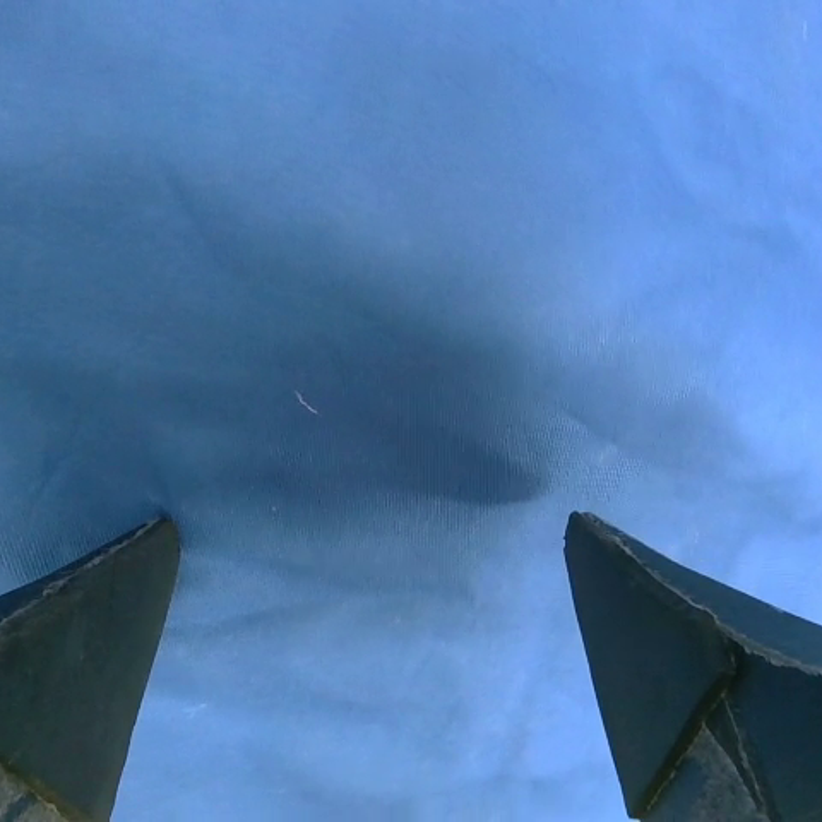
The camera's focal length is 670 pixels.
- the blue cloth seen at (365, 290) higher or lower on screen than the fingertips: higher
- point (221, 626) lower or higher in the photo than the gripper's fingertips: lower
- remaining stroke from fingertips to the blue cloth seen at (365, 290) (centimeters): 2.5
